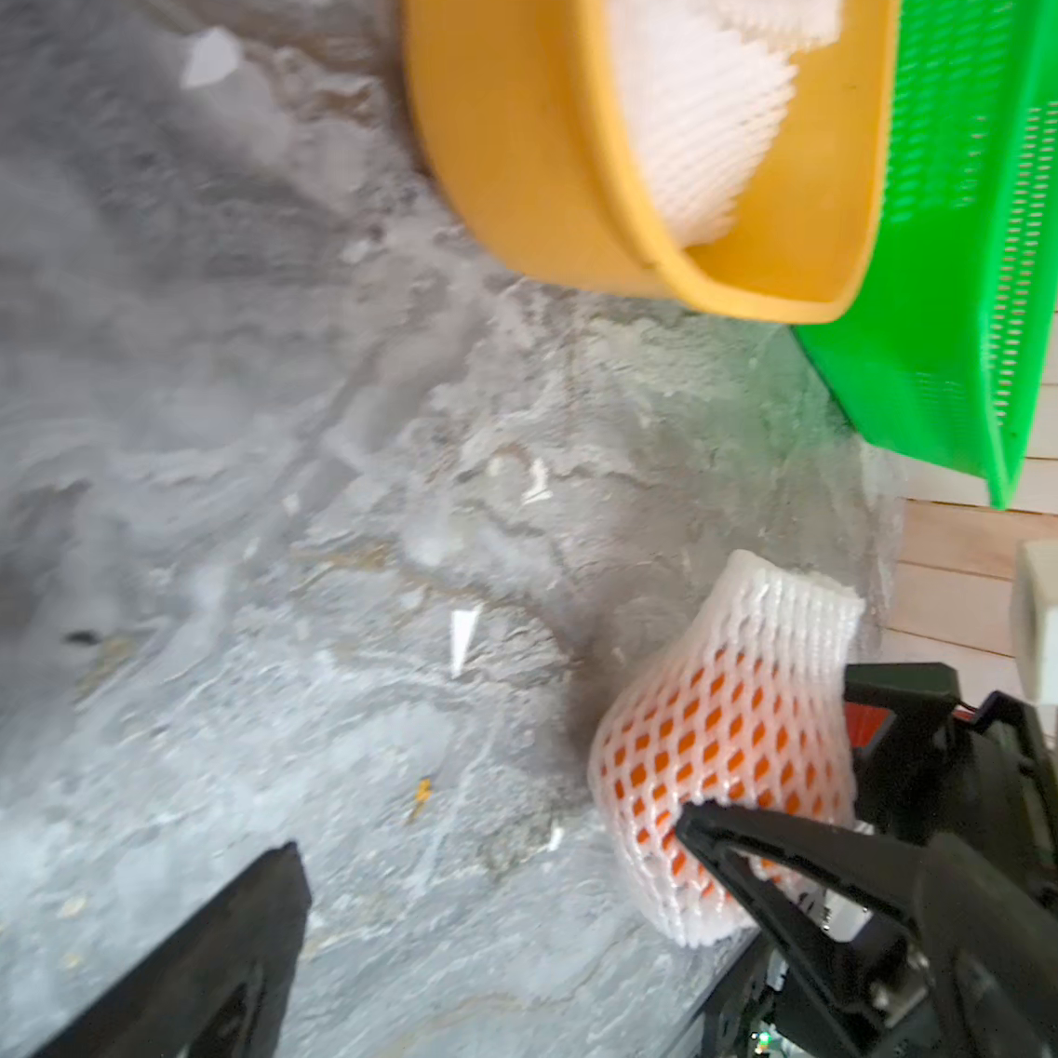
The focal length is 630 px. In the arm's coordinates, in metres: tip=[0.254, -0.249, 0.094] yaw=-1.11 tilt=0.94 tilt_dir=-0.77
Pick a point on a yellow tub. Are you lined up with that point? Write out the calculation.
Yellow tub: pixel (504, 5)
Going straight down, the gripper lands at: (320, 699)
Error right in the image ≈ 0.020 m
Error up in the image ≈ 0.128 m
Image right, in the arm's axes = (cos(yaw), sin(yaw)) = (cos(-1.11), sin(-1.11)) = (0.445, -0.896)
Image up, in the arm's axes = (-sin(yaw), cos(yaw)) = (0.896, 0.445)
Move = error right × image right + error up × image up = 0.020 × (0.445, -0.896) + 0.128 × (0.896, 0.445) = (0.124, 0.039) m
New position = tip + move = (0.254, -0.249) + (0.124, 0.039) = (0.378, -0.210) m
Length of the move = √(0.124² + 0.039²) = 0.130 m
Lined up (within 0.02 m)? 0.130 ≥ 0.02, so no
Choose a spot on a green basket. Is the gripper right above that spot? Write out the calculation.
Green basket: pixel (932, 354)
Going straight down, the gripper lands at: (320, 699)
Error right in the image ≈ 0.243 m
Error up in the image ≈ 0.078 m
Image right, in the arm's axes = (cos(yaw), sin(yaw)) = (cos(-1.11), sin(-1.11)) = (0.445, -0.896)
Image up, in the arm's axes = (-sin(yaw), cos(yaw)) = (0.896, 0.445)
Move = error right × image right + error up × image up = 0.243 × (0.445, -0.896) + 0.078 × (0.896, 0.445) = (0.178, -0.183) m
New position = tip + move = (0.254, -0.249) + (0.178, -0.183) = (0.432, -0.432) m
Length of the move = √(0.178² + (-0.183)²) = 0.255 m
Lined up (within 0.02 m)? 0.255 ≥ 0.02, so no
